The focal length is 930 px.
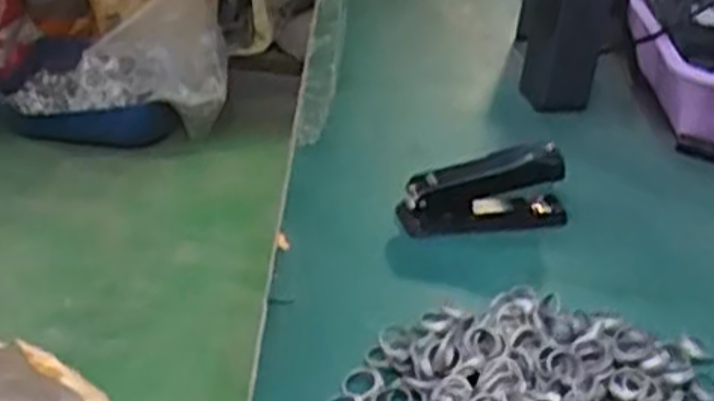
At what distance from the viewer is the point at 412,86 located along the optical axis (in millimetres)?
881

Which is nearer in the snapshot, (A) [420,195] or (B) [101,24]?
(A) [420,195]

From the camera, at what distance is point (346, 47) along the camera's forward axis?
92.4 centimetres

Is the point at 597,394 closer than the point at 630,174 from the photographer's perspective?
Yes

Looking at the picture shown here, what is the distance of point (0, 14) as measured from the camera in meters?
2.313

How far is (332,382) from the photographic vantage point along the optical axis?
1.742 feet

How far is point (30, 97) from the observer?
237.4cm

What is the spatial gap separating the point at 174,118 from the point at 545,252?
154.8 cm

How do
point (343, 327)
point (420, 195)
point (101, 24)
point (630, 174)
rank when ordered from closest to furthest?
point (343, 327) < point (420, 195) < point (630, 174) < point (101, 24)

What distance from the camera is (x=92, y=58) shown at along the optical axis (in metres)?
2.112

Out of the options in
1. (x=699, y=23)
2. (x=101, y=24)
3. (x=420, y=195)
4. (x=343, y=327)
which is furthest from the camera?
(x=101, y=24)

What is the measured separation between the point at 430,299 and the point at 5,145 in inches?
62.38

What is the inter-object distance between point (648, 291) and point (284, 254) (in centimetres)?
25.3

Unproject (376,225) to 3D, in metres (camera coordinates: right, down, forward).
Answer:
(0.014, 0.018, 0.681)

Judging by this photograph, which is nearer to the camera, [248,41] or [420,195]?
[420,195]

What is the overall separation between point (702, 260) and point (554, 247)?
4.26 inches

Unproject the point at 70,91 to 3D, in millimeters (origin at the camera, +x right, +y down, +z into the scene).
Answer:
(-719, -274, 2309)

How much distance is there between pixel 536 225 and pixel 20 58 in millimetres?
2029

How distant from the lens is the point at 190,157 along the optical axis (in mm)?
2075

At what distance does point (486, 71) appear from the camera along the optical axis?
0.928 metres

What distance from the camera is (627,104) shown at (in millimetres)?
926

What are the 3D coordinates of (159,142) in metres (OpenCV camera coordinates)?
(-0.456, -0.134, 2.132)

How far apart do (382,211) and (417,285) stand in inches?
3.82
